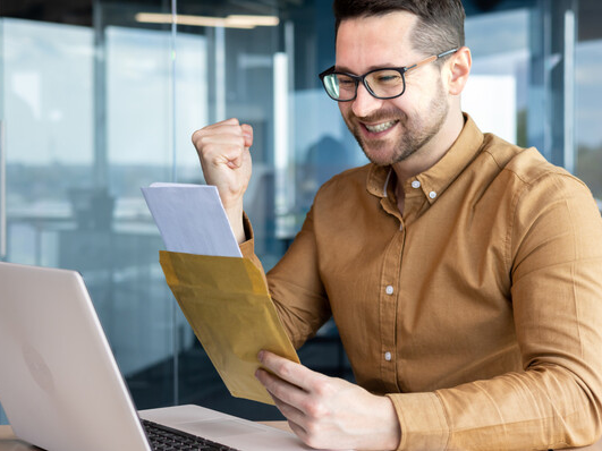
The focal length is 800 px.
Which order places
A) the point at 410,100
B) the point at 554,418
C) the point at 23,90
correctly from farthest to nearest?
the point at 23,90, the point at 410,100, the point at 554,418

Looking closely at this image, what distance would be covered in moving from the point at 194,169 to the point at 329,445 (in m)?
2.35

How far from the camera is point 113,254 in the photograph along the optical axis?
322 cm

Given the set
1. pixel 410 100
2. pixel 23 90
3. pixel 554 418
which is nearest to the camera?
pixel 554 418

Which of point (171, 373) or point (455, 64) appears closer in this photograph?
point (455, 64)

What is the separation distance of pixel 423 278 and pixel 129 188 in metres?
2.06

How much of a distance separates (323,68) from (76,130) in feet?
3.34

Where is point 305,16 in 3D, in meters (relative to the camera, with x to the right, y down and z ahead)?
(0.02, -0.86, 3.29)

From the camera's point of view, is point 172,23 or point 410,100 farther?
point 172,23

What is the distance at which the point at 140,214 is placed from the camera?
322 cm

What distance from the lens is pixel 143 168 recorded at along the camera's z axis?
10.5ft

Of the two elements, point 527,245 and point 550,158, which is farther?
point 550,158

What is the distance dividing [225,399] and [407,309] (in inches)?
83.4

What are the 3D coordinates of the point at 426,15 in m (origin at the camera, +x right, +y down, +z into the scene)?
(0.21, -0.36, 1.36)

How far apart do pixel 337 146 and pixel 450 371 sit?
207 centimetres

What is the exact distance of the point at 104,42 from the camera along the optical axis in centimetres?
316

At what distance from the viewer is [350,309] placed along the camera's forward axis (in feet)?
4.81

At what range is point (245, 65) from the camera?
3.28 meters

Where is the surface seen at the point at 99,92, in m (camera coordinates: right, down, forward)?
(-0.79, -0.52, 3.18)

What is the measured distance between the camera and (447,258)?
133cm

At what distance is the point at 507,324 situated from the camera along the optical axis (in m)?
1.31

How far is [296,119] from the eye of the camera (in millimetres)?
3322

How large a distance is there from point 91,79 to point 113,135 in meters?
0.23
